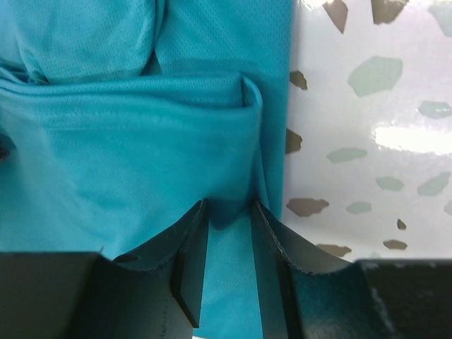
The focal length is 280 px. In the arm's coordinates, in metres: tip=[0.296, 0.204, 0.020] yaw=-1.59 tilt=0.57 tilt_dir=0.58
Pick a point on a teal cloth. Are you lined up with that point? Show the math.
Teal cloth: at (116, 150)
Where the gripper would land: (229, 207)
Gap right in the image ≈ -0.063 m
Gap up in the image ≈ 0.028 m
Image right, in the arm's axes = (cos(yaw), sin(yaw)) = (cos(-1.59), sin(-1.59)) = (-0.019, -1.000)
Image up, in the arm's axes = (-sin(yaw), cos(yaw)) = (1.000, -0.019)
Move = gap right × image right + gap up × image up = -0.063 × (-0.019, -1.000) + 0.028 × (1.000, -0.019) = (0.029, 0.062) m
Goal = tip + move = (0.296, 0.204) + (0.029, 0.062) = (0.325, 0.266) m
Distance to move = √(0.029² + 0.062²) = 0.068 m
Lined up (within 0.02 m)? 0.068 ≥ 0.02, so no
